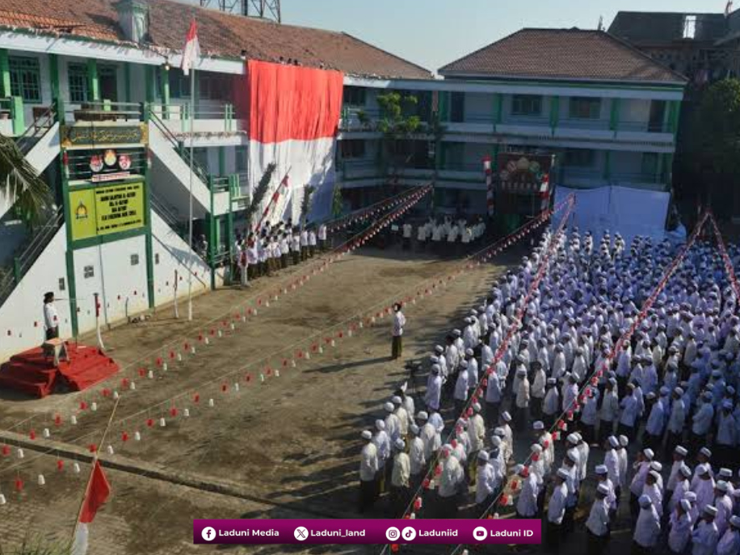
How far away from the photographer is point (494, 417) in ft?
44.0

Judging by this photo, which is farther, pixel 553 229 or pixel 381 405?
pixel 553 229

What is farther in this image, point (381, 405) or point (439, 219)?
point (439, 219)

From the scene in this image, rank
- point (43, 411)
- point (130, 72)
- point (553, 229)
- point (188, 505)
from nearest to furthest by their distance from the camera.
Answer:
point (188, 505) → point (43, 411) → point (130, 72) → point (553, 229)

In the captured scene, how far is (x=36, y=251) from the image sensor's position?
16.4m

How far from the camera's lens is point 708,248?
22.9m

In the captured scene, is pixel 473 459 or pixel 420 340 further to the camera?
pixel 420 340

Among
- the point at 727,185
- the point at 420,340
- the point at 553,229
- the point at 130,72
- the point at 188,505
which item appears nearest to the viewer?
the point at 188,505

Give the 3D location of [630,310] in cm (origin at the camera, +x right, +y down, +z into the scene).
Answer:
(599, 76, 1698)

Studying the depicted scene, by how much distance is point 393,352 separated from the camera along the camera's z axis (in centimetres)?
1662

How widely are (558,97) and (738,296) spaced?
1667 cm

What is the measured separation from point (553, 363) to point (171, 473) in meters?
7.20

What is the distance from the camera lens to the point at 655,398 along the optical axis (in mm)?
12500

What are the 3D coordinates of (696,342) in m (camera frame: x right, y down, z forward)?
(6.86, 1.37, 15.48)

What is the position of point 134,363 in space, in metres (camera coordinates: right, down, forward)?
(-5.01, 1.84, 16.00)

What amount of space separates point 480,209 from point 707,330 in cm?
1896

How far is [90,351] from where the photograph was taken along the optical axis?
15.5m

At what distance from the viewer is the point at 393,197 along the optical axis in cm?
3277

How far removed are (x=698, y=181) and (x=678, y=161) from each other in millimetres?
1548

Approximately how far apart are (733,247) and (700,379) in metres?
10.8

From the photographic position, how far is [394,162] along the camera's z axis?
33.3 meters

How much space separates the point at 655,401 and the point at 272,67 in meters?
18.1

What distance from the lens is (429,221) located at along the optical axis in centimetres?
2833
